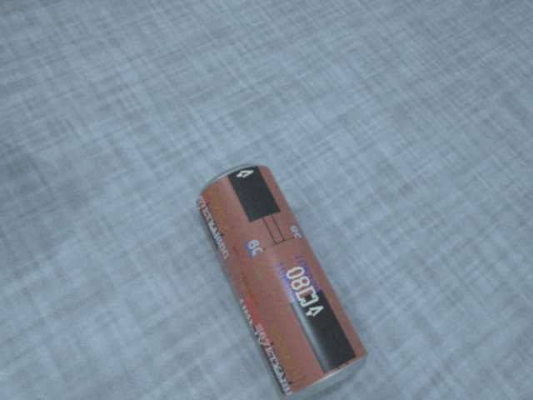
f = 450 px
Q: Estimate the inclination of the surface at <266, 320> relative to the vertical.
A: 36 deg
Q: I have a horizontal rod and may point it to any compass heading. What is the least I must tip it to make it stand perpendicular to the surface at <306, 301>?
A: 89 deg
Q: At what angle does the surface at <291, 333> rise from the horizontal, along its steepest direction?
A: 30 deg
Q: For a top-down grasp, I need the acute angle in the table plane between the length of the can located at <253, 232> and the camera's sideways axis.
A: 64 deg
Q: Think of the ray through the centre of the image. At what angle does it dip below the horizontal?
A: 63 deg
